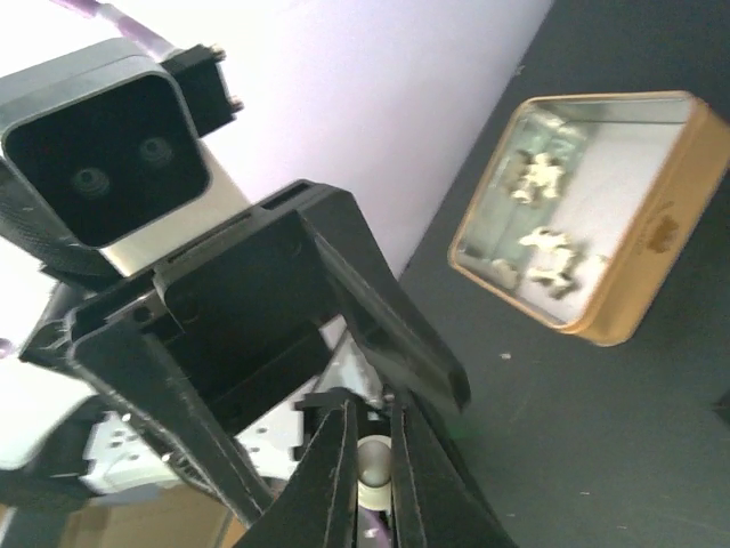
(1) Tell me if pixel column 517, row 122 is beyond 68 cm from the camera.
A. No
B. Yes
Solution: A. No
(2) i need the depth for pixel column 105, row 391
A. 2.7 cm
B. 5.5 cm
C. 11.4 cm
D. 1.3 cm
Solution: C. 11.4 cm
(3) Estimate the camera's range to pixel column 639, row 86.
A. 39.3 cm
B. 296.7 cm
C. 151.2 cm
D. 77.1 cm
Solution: A. 39.3 cm
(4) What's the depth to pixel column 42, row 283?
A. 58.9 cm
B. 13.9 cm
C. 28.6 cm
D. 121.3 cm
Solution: A. 58.9 cm
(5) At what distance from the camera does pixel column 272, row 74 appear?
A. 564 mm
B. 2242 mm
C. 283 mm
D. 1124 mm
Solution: A. 564 mm
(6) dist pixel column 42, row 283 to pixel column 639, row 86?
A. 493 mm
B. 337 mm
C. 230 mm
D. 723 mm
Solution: D. 723 mm
